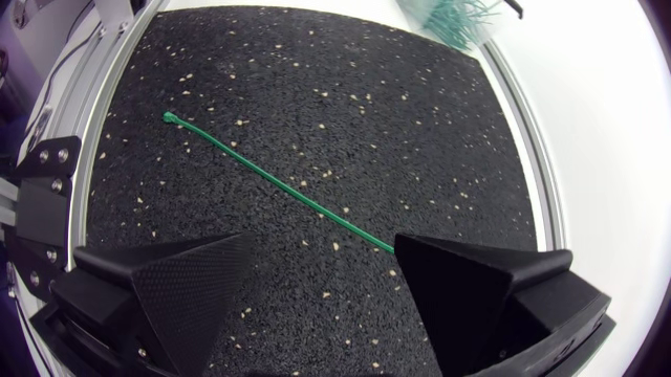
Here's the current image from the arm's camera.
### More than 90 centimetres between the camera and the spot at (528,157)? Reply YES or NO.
NO

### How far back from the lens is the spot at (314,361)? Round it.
15 centimetres

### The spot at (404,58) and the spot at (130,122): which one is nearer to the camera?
the spot at (130,122)

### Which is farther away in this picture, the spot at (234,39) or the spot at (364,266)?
the spot at (234,39)

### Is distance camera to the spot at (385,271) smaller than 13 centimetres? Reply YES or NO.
NO

